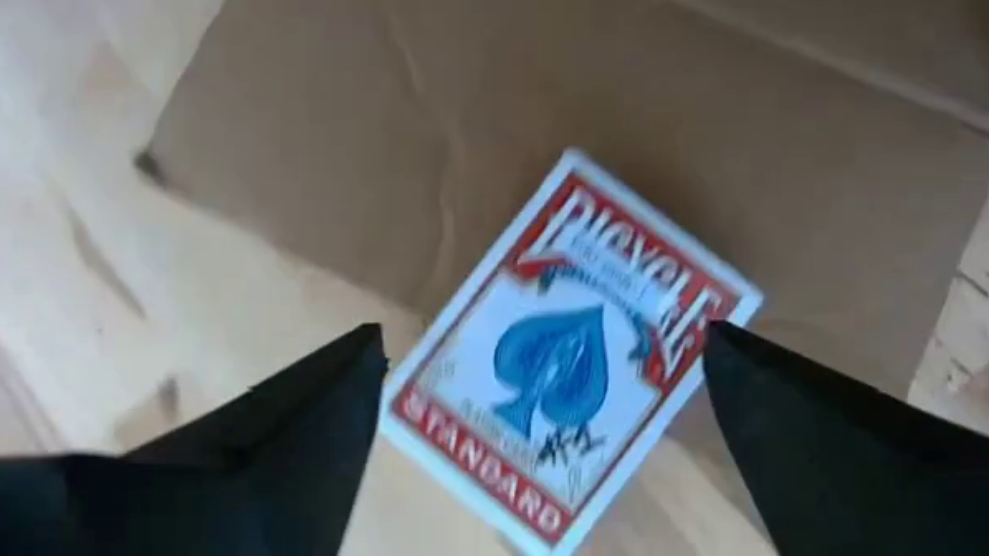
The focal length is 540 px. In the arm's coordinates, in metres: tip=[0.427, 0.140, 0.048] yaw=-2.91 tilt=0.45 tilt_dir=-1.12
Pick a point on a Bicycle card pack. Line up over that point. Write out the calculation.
Bicycle card pack: at (571, 349)
Going straight down, the gripper lands at: (566, 337)
Offset right in the image ≈ 0.001 m
Offset up in the image ≈ -0.003 m
Image right, in the arm's axes = (cos(yaw), sin(yaw)) = (cos(-2.91), sin(-2.91)) = (-0.973, -0.230)
Image up, in the arm's axes = (-sin(yaw), cos(yaw)) = (0.230, -0.973)
Move = offset right × image right + offset up × image up = 0.001 × (-0.973, -0.230) + (-0.003) × (0.230, -0.973) = (-0.002, 0.003) m
Target = tip + move = (0.427, 0.140) + (-0.002, 0.003) = (0.425, 0.143) m
Distance to move = √((-0.002)² + 0.003²) = 0.004 m
Lined up to begin with (within 0.02 m)? 0.004 < 0.02, so yes
